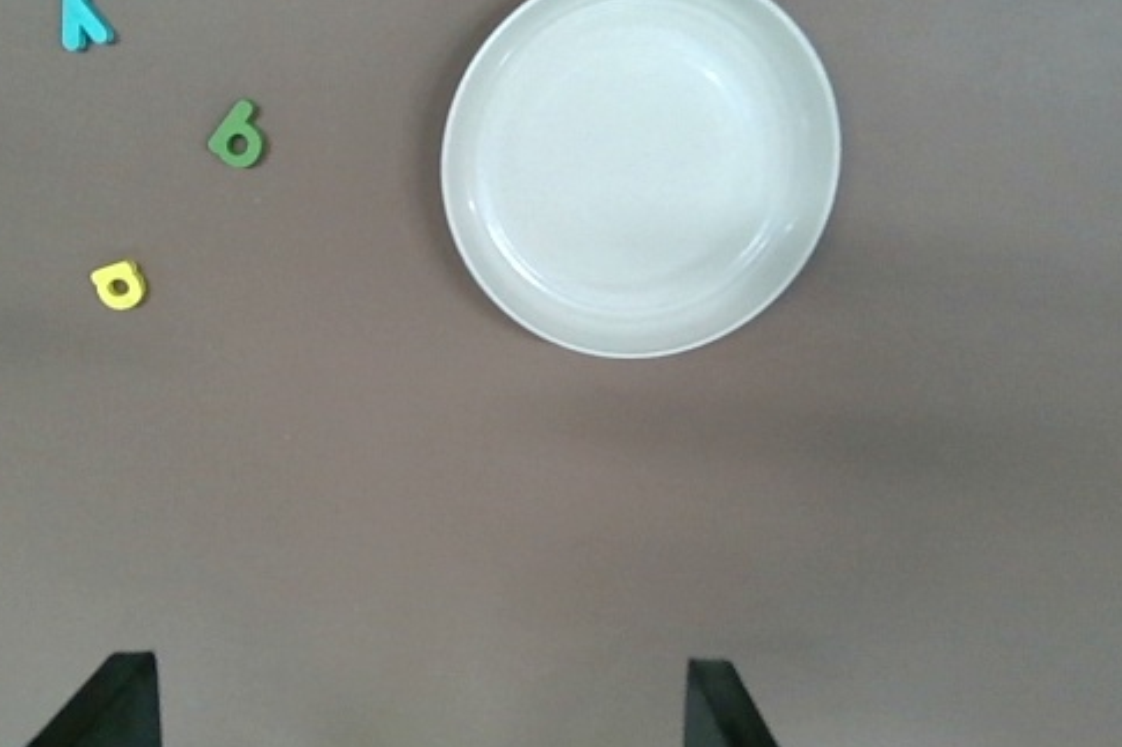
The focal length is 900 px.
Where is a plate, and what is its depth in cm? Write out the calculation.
Location: (639, 142)
Opposite edges: (443, 159), (838, 159)
Apparent span = 838 - 443 = 395 px
Actual span ~ 19.7 cm
Distance from the camera = focal length * actual span / apparent span = 900 * 19.7 / 395 = 44.9 cm
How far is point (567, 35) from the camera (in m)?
0.440
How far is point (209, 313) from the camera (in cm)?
50.1
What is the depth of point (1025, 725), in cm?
59.9
